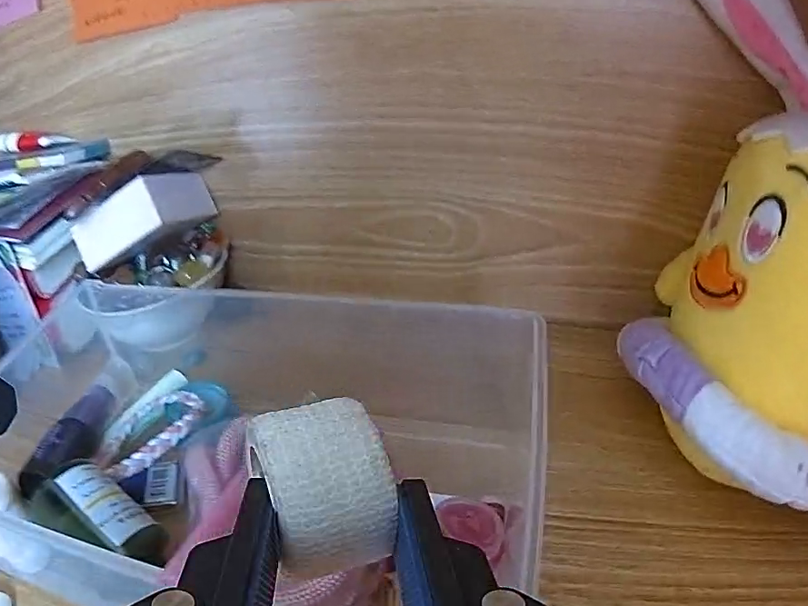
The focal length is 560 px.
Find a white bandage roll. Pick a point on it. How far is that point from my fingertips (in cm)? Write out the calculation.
Where the fingertips would meet: at (333, 516), depth ≈ 12.9 cm
White bandage roll: at (323, 461), depth ≈ 11.5 cm
Forward = object depth − fingertip depth = 11.5 − 12.9 = -1.4 cm
Right of the fingertips ≈ -0.2 cm
Down from the fingertips ≈ -1.6 cm
Total distance = √(forward² + right² + down²) = √((-1.4)² + (-0.2)² + (-1.6)²) = 2.1 cm
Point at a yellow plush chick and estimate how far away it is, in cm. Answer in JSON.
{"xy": [787, 370], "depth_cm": 16.0}
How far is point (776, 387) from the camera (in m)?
0.164
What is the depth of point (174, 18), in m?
0.305
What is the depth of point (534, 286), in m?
0.346
